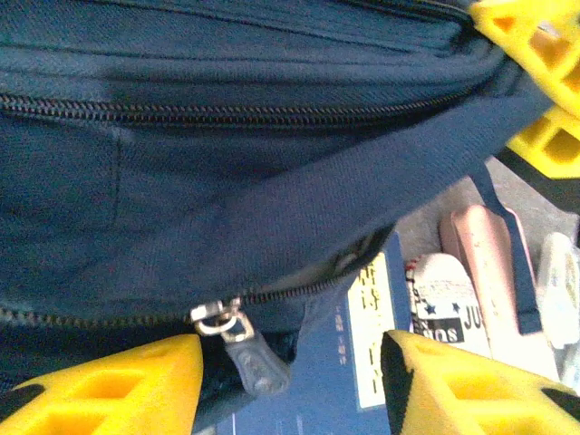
In camera coordinates, point (490,360) has a depth of 72 millimetres.
The straight-line distance between point (468,75) and point (316,376) is 172 millimetres.
From the camera's viewpoint, the farther of point (525,305) and point (468,75) is point (525,305).
The distance from the camera to point (324,362) is 208 millimetres.
Between point (202,177) and point (316,376), the object deeper in the scene is point (316,376).
Looking through the camera, point (418,169) is about 83 millimetres away.
